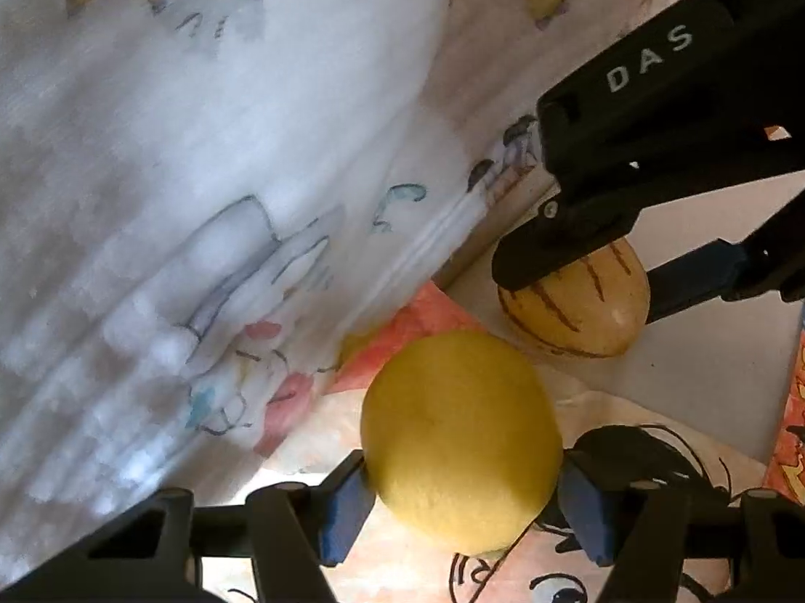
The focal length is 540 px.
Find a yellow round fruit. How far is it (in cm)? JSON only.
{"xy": [462, 445], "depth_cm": 11.9}
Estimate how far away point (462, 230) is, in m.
0.155
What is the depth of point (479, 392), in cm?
12.5
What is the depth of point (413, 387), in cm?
12.6
